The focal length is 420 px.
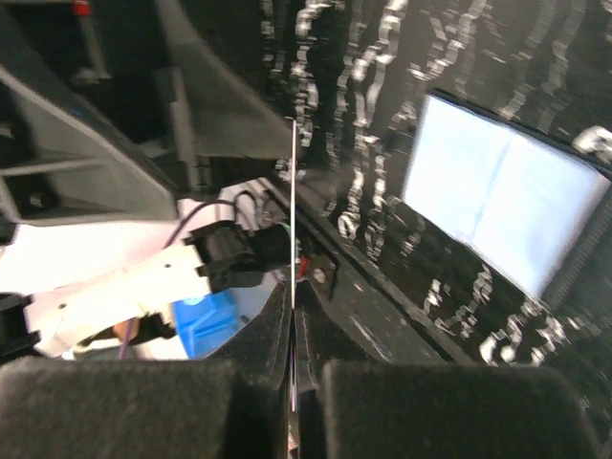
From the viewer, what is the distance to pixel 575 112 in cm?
24.2

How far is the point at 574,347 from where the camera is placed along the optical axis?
0.279 m

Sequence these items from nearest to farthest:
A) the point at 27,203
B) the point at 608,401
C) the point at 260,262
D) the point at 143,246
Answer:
the point at 27,203 < the point at 608,401 < the point at 260,262 < the point at 143,246

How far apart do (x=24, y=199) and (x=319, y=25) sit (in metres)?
0.350

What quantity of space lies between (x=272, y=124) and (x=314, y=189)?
33.0 cm

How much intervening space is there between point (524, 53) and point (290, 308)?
0.240 metres

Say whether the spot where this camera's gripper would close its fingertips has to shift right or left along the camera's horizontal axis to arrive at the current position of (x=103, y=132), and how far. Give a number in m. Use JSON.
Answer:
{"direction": "left", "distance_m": 0.067}

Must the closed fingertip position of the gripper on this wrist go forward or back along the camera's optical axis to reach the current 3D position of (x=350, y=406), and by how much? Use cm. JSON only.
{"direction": "back", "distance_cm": 11.7}

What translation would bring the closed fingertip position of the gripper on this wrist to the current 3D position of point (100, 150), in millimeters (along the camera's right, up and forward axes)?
(-71, 50, 2)

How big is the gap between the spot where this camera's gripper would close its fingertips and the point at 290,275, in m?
0.496

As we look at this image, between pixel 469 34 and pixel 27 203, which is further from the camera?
pixel 469 34

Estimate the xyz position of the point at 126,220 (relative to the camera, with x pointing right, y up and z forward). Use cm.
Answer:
(-6.9, 0.3, 15.9)

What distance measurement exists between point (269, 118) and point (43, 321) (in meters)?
0.393

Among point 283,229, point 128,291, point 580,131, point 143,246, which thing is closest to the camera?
point 580,131

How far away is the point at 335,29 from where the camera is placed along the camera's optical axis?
0.408 metres

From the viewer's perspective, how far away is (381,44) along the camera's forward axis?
0.360 metres

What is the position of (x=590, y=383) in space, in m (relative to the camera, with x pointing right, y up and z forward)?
(0.189, -0.103, 0.275)

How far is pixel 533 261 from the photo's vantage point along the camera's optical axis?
284 mm

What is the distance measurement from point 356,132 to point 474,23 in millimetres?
158

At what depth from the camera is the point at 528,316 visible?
0.995ft

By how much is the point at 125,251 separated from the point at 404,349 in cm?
58.0

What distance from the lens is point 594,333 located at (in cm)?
26.5

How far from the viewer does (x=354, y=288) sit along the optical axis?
1.644 feet

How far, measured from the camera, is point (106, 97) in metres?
0.173

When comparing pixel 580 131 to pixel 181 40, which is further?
pixel 580 131

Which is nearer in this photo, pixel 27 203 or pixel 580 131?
pixel 27 203

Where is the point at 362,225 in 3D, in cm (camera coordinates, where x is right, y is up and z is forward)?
(6.1, 0.5, 45.2)
